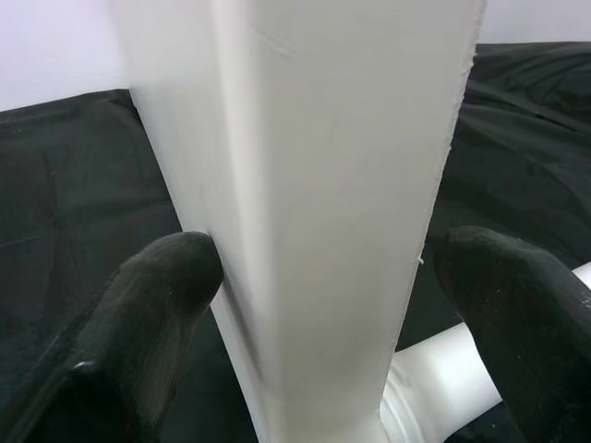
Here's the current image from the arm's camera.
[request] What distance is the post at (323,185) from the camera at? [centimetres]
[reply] About 6.3 cm.
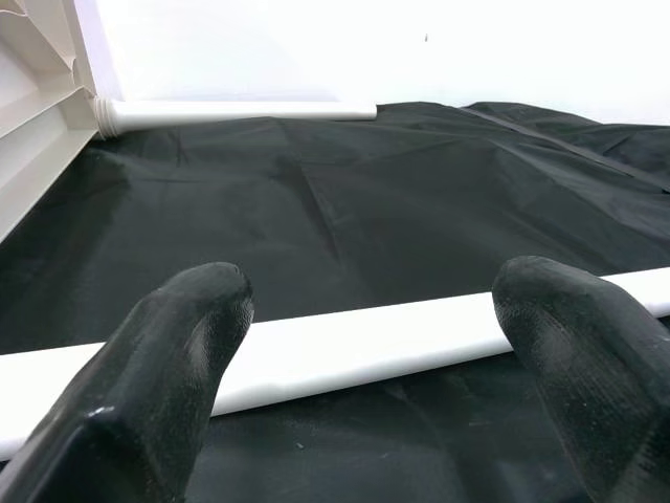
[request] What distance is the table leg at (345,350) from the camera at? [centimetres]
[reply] About 17.9 cm.
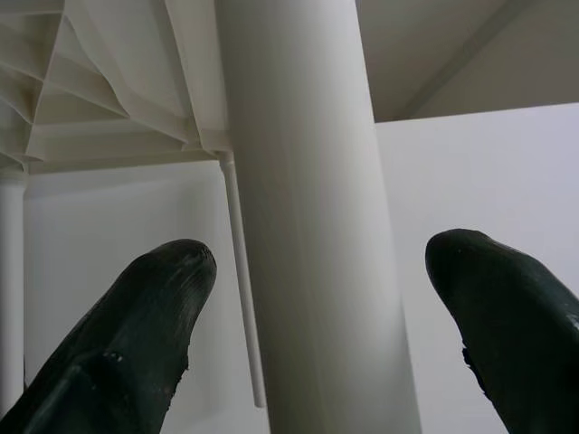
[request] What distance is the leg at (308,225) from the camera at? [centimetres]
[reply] About 7.7 cm.
